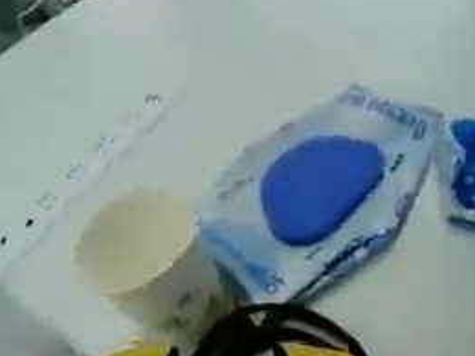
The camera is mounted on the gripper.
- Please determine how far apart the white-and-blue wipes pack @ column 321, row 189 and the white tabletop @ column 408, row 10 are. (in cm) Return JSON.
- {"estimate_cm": 36.4}
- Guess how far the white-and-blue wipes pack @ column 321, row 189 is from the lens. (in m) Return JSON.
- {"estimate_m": 0.284}
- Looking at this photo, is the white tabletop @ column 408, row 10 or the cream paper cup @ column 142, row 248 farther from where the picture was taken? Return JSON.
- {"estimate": "white tabletop"}
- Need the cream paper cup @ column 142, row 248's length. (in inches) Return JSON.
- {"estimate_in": 3.6}
